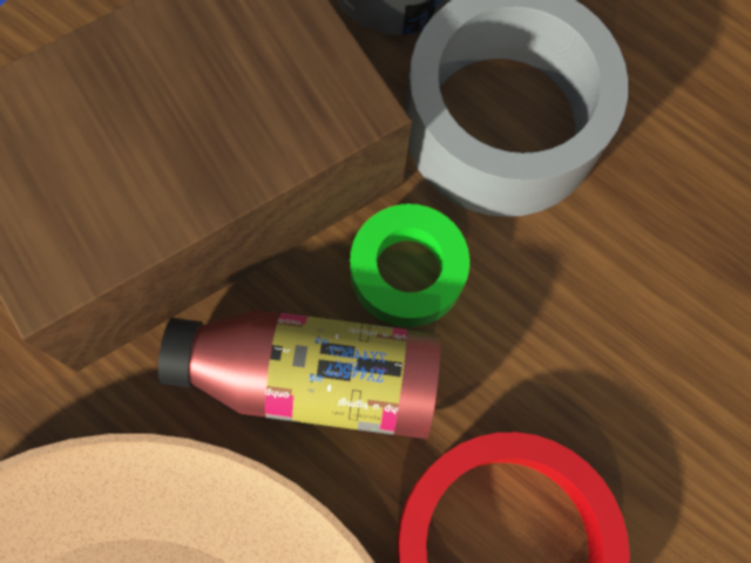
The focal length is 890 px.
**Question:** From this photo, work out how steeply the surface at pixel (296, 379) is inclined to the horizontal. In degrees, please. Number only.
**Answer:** 22

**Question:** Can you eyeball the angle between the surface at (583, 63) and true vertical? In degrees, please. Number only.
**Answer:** 0

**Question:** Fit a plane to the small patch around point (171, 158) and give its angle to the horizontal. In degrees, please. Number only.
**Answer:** 0

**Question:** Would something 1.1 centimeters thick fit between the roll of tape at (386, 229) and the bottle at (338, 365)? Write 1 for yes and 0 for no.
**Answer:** 0

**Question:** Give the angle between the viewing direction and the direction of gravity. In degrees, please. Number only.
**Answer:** 16

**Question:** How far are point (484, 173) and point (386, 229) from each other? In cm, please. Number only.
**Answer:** 5.4

